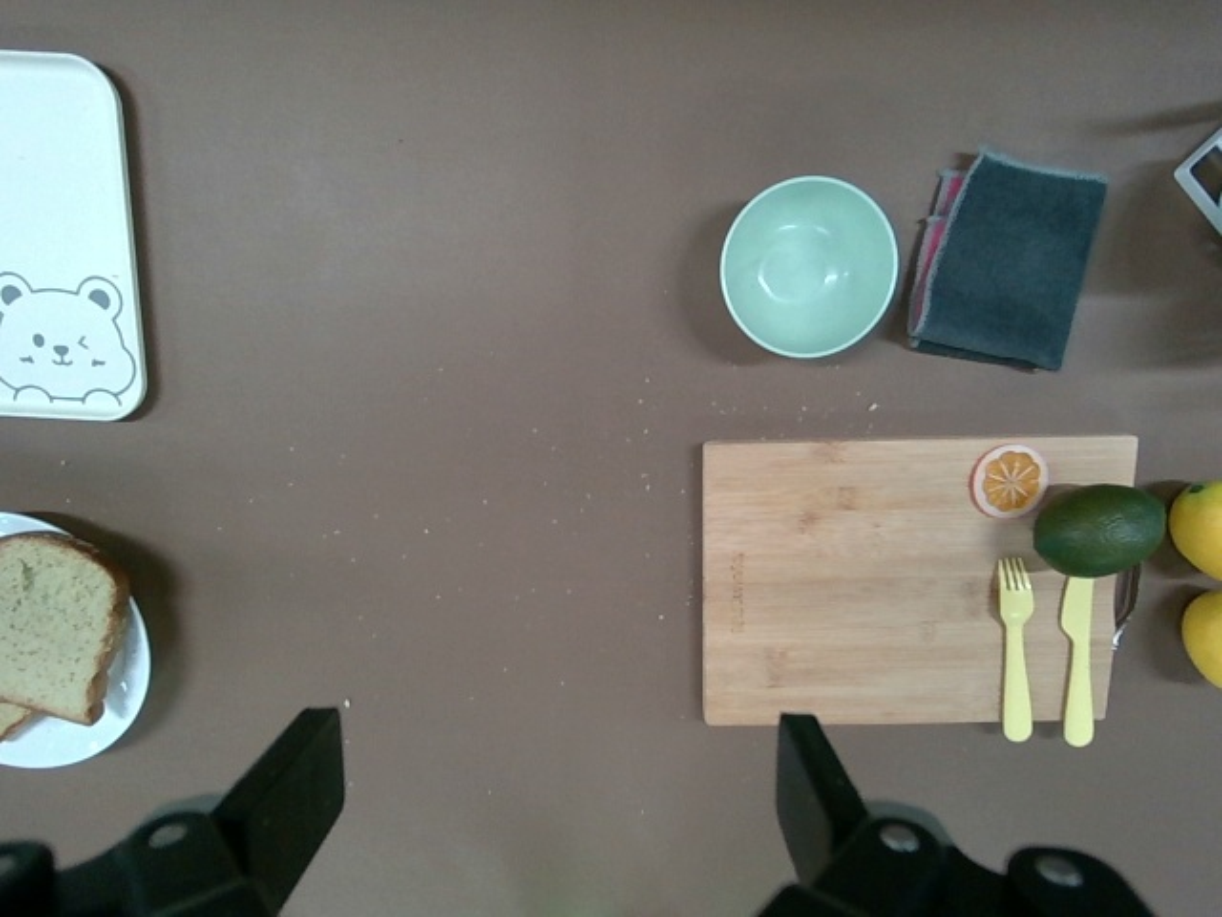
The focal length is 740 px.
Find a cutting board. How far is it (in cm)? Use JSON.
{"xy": [850, 553], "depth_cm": 57.8}
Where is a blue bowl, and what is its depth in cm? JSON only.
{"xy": [808, 253], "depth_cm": 53.4}
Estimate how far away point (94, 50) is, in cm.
53.7
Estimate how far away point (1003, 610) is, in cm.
57.5
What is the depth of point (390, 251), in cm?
55.9
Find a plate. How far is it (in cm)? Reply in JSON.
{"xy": [48, 744], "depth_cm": 63.3}
